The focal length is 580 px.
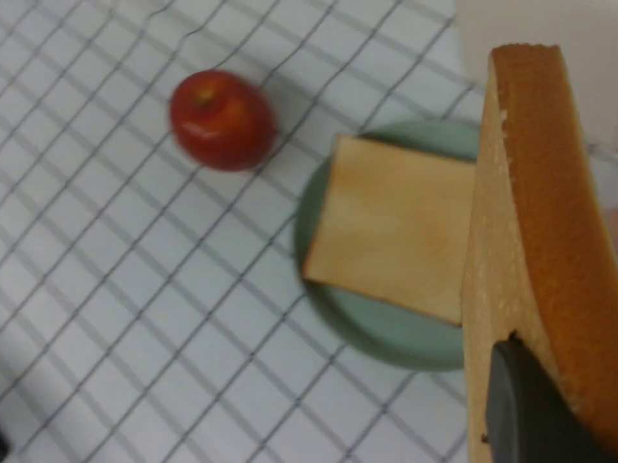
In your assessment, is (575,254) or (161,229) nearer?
(575,254)

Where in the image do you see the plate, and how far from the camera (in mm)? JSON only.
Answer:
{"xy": [376, 328], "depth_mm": 395}

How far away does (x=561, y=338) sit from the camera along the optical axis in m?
0.084

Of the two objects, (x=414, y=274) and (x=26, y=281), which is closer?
(x=414, y=274)

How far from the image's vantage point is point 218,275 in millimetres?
460

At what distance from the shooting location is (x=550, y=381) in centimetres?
8.5

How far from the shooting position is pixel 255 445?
0.416 metres

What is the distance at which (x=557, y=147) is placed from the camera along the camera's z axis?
103 millimetres

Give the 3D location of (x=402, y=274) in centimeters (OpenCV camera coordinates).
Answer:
(6.0, 2.8, 37.3)

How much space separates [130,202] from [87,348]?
0.128 meters

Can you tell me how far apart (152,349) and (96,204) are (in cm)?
15.0

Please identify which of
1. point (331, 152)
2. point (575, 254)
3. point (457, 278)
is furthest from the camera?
point (331, 152)

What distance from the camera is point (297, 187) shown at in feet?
1.488

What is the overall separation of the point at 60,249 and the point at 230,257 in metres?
0.177

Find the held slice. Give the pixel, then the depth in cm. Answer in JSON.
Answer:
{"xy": [544, 226], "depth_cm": 9.4}

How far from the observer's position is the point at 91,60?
0.589 meters

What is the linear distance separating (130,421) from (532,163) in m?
0.426

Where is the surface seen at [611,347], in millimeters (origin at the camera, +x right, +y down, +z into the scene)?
(43, 16, 82)

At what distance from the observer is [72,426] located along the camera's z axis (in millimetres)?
469
